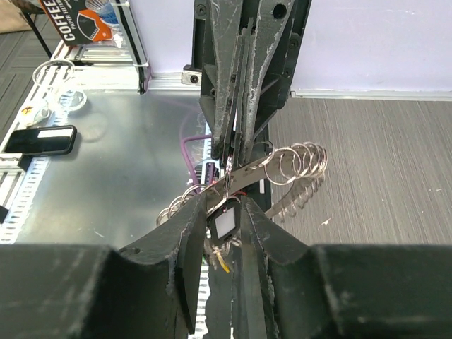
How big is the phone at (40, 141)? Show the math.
Physical span: about 15.1 cm
Edge pixels: (6, 143), (75, 139)
Span in pixels = sqrt((75 - 6)^2 + (143 - 139)^2) = 69 px
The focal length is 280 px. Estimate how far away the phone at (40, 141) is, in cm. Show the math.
Distance from the camera = focal length * physical span / span in pixels = 280 * 15.1 / 69 = 61.3 cm
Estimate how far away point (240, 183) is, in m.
0.151
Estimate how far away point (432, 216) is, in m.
0.515
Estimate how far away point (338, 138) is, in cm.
61.1
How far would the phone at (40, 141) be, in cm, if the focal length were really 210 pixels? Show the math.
Distance from the camera = focal length * physical span / span in pixels = 210 * 15.1 / 69 = 46.0 cm
